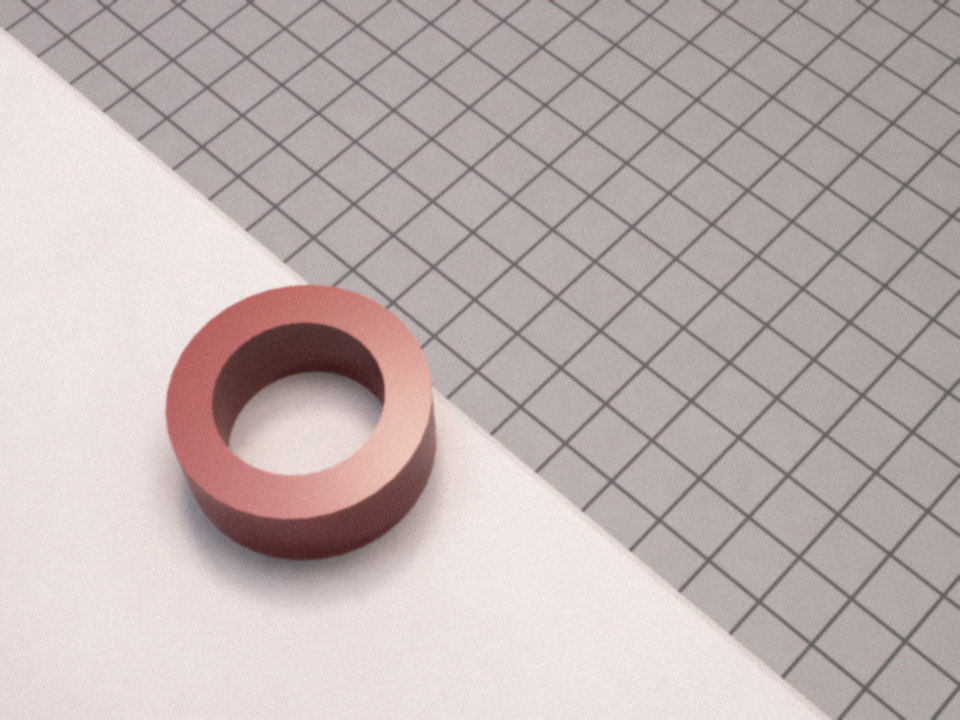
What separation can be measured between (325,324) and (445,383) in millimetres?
953

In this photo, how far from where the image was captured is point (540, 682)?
270mm

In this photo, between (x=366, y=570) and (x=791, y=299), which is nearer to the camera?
(x=366, y=570)

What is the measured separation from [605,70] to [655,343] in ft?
0.970

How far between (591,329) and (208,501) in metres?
0.999

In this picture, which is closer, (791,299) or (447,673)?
(447,673)

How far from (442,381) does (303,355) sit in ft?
3.092

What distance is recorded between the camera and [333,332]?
28.8cm

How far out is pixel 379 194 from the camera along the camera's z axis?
4.381ft

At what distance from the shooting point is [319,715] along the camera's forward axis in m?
0.268

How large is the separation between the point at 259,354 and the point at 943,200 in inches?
44.44

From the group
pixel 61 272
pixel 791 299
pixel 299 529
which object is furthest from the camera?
pixel 791 299

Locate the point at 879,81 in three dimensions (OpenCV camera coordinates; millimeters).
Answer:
(366, -255, 1387)

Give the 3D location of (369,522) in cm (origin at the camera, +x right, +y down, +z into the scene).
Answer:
(-2.0, 3.0, 27.7)

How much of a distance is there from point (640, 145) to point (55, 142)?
3.476 feet

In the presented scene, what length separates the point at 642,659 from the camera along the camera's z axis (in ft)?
0.891

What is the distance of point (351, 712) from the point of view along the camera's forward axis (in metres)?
0.268

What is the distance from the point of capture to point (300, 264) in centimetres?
130.0

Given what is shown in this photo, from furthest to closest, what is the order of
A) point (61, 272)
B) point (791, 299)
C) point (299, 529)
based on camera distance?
point (791, 299) → point (61, 272) → point (299, 529)

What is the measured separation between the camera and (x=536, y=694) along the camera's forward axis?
10.58 inches

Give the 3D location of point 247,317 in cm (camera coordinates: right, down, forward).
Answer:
(-4.4, -0.8, 28.7)

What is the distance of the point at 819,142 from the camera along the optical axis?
4.439ft
